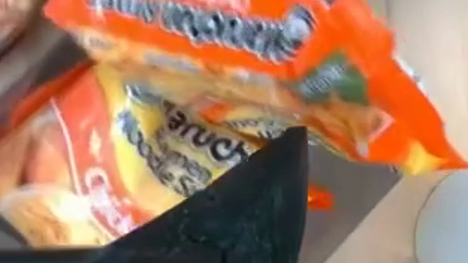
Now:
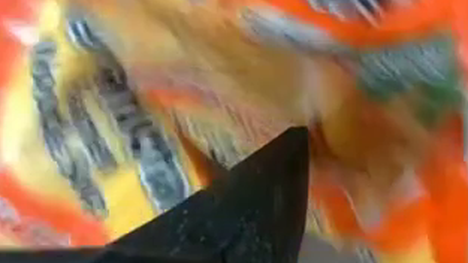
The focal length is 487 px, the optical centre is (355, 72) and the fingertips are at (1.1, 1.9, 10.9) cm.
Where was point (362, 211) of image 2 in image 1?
[358, 148]
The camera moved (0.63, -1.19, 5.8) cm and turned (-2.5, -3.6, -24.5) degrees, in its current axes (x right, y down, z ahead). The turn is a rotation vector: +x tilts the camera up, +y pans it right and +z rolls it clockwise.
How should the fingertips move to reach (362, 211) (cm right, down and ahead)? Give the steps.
In image 1: (358, 148)
Lens distortion: small
With the camera's turn undone = (358, 148) rotated by (2.5, 3.6, 24.5) degrees = (360, 128)
Shift in y = 128 − 211 = -83 px
Pixels from centre = 128 − 72 = 56 px
Depth = (focal length × move down − pixels from centre × move ahead) / shift = (487 × (-1.19) − 56 × 5.8) / (-83) = (-579.53 − 324.8) / (-83) = -904.33 / (-83) = 10.9 cm
Right of the camera = (x − centre x) × depth / focal length = (362 − 355) × 10.9 / 487 = 0.2 cm
Down from the camera = (y − centre y) × depth / focal length = (211 − 72) × 10.9 / 487 = 3.1 cm
From the fingertips = (right, down, depth) − fingertips = (0.2, 3.1, 10.9) − (1.1, 1.9, 10.9) = (-0.9, 1.2, 0.0) cm
Is that point where the fingertips would close? maybe
